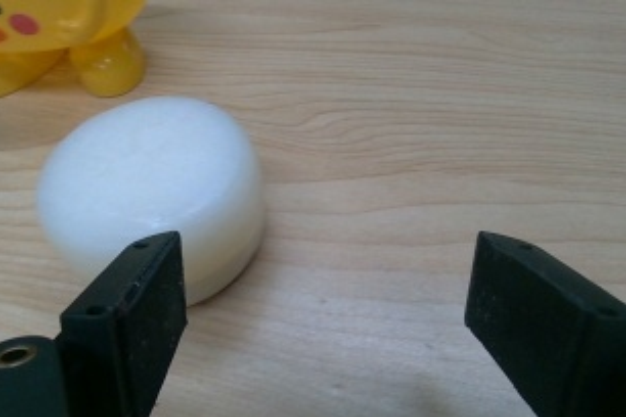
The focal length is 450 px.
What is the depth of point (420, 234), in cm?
14.9
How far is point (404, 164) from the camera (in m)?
0.167
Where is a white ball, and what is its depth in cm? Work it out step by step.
Pixel: (154, 172)
Endpoints: (45, 165), (262, 218)
Span in pixels = sqrt((262 - 45)^2 + (218 - 165)^2) = 223 px
Physical span: about 6.4 cm
Distance from the camera = focal length * physical span / span in pixels = 450 * 6.4 / 223 = 12.9 cm
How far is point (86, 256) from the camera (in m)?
0.117
